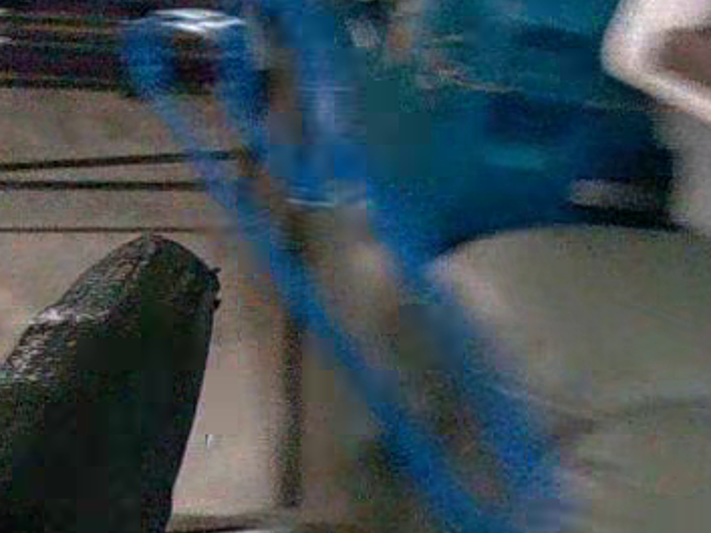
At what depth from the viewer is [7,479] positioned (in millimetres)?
63

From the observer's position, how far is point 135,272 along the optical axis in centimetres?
8.8

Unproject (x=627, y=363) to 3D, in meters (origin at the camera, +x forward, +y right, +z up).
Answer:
(0.440, 0.149, -0.053)

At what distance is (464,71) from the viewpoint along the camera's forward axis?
0.593m

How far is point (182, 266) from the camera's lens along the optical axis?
9.6cm

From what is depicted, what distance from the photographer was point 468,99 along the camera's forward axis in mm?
595

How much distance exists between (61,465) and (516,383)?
0.409 meters

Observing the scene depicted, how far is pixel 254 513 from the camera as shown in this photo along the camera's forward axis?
39.08 inches

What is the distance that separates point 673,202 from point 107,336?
0.624 m

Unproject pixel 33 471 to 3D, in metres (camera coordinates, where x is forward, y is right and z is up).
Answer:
(0.065, -0.025, -0.016)

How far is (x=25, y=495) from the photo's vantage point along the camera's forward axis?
0.064m

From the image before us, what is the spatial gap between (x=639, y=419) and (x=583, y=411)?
0.095 ft

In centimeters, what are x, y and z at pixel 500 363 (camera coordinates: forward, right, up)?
(47.2, 8.5, -5.6)

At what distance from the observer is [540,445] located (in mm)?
424

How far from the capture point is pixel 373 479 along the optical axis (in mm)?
756
